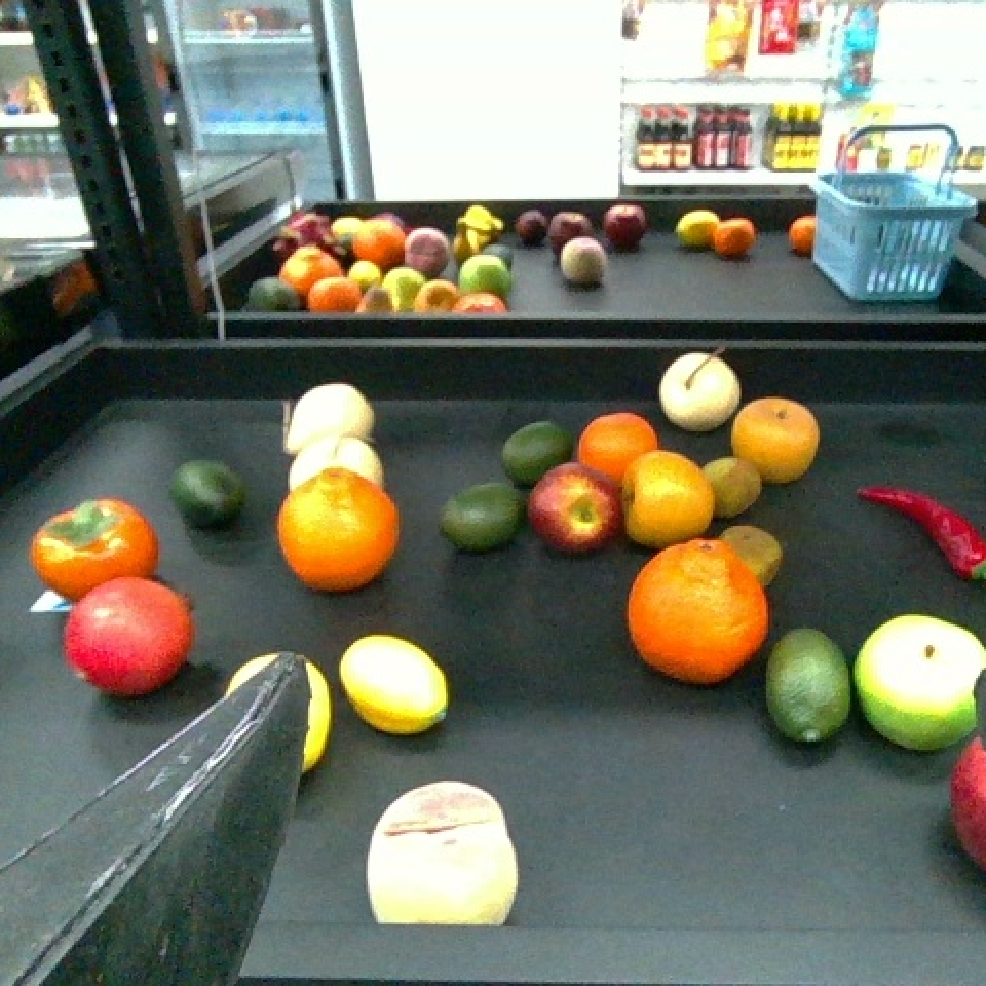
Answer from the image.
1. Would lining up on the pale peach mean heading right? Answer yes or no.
no
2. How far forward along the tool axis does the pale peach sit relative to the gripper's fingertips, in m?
0.19 m
